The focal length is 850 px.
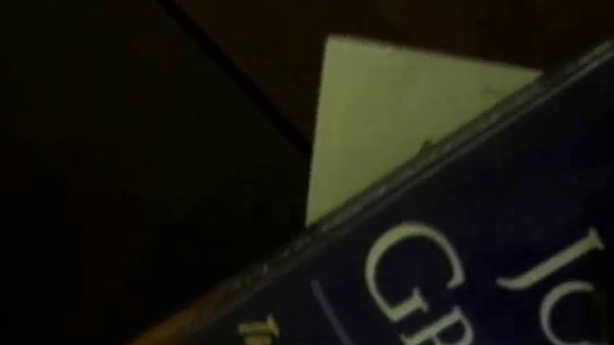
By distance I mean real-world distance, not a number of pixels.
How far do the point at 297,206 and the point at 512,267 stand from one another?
90 millimetres

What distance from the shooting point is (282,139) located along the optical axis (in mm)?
242

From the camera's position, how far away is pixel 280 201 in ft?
0.806

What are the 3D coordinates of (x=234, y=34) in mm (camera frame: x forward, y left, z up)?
(245, 18, 37)

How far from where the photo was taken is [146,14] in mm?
252

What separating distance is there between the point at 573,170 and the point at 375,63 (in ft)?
0.214

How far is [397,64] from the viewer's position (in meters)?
0.208

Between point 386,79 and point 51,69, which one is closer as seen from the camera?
point 386,79

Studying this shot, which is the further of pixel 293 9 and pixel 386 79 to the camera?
pixel 293 9

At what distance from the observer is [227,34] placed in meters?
0.245

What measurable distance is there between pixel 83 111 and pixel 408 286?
0.132 m

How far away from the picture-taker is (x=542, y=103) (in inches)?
6.40

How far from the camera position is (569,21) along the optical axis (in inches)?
8.28

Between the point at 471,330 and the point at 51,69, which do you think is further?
the point at 51,69

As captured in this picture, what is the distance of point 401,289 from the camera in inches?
6.77

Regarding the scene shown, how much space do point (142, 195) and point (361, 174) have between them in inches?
3.16

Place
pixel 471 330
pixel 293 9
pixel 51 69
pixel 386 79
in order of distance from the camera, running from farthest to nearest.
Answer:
pixel 51 69
pixel 293 9
pixel 386 79
pixel 471 330

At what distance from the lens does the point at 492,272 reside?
0.167 meters

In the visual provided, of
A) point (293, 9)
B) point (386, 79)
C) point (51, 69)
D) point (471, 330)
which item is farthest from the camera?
point (51, 69)

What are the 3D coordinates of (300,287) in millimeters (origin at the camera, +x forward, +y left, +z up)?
(178, 1, -24)

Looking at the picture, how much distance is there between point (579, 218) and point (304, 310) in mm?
59

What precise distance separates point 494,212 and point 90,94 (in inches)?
5.56

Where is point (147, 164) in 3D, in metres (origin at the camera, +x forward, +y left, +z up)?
(0.261, 0.044, 0.002)
